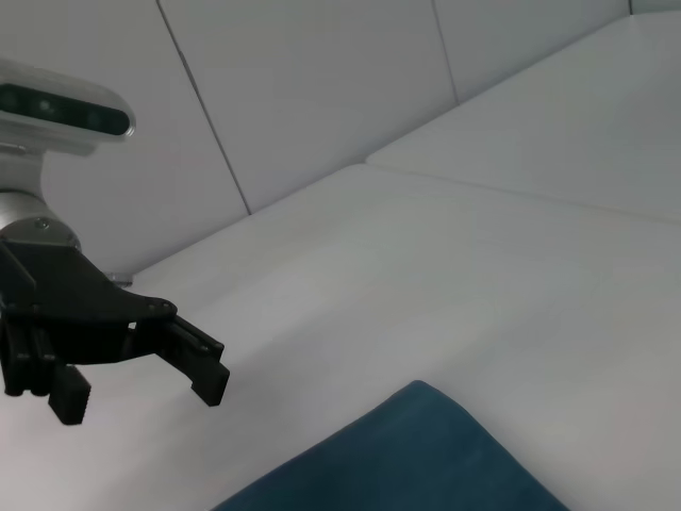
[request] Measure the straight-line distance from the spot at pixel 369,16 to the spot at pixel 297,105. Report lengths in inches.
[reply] The segment joining the spot at pixel 369,16 and the spot at pixel 297,105 has a length of 6.5 in.
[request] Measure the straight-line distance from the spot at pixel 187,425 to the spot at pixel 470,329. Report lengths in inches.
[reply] The segment joining the spot at pixel 187,425 and the spot at pixel 470,329 has a length of 9.1 in.
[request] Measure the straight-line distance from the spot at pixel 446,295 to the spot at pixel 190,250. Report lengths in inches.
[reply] The segment joining the spot at pixel 446,295 and the spot at pixel 190,250 has a length of 17.6 in.
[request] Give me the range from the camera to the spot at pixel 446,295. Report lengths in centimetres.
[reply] The spot at pixel 446,295 is at a depth of 53.7 cm.
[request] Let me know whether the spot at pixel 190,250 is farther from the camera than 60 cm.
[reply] yes
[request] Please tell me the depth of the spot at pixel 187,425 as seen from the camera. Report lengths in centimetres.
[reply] The distance from the camera to the spot at pixel 187,425 is 50.3 cm.
